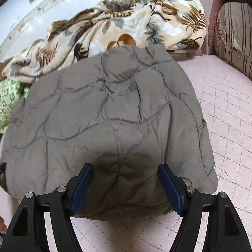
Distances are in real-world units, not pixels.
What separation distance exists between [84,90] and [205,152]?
19.1 cm

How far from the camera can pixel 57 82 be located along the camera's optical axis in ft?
0.667

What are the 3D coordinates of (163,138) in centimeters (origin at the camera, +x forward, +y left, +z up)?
(11.9, -4.0, -1.3)

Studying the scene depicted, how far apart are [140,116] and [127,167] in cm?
6.0

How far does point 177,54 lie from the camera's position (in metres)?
0.346

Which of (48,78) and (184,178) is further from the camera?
(48,78)

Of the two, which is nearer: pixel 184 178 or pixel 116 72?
pixel 184 178

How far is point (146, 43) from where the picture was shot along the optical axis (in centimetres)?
30.3

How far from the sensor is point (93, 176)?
0.110m

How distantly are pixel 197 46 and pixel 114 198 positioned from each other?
0.473m

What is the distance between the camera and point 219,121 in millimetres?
176

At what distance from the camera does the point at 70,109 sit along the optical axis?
6.08 inches

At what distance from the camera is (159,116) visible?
5.12 inches

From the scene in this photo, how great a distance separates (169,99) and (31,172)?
20.5cm

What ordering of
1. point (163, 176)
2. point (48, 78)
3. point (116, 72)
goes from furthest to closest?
point (48, 78), point (116, 72), point (163, 176)

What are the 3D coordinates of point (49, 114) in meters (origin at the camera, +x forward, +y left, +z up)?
(0.160, 0.122, 0.020)

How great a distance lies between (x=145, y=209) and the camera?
0.324ft
